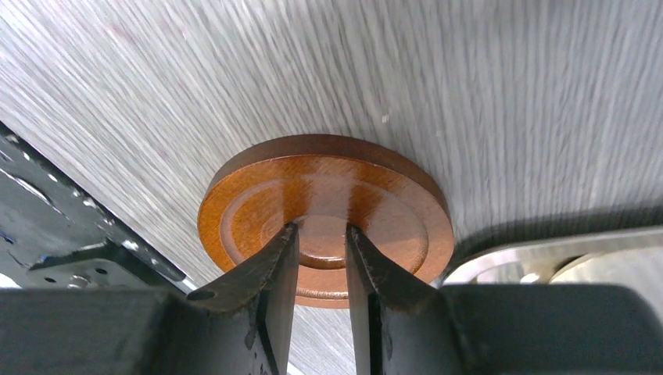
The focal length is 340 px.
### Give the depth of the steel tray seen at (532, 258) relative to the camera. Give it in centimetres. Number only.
14.4

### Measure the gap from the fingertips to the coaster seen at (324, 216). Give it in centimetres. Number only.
1.5

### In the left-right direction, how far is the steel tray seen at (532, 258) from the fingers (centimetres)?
9.1 to the right

